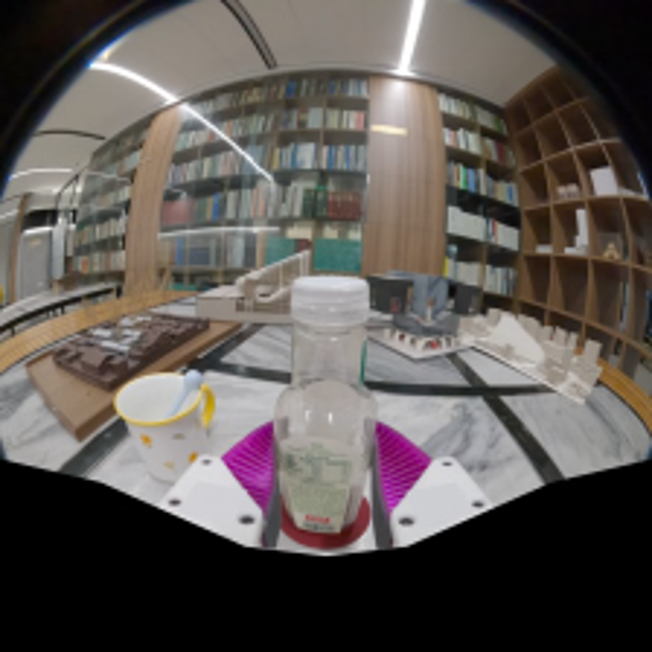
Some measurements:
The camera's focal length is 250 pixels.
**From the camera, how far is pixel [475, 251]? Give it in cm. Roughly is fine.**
222

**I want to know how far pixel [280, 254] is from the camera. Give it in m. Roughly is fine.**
2.28

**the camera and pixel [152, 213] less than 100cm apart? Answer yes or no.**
No

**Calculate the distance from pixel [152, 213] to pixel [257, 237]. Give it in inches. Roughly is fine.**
60

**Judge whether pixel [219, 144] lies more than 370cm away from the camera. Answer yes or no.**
No

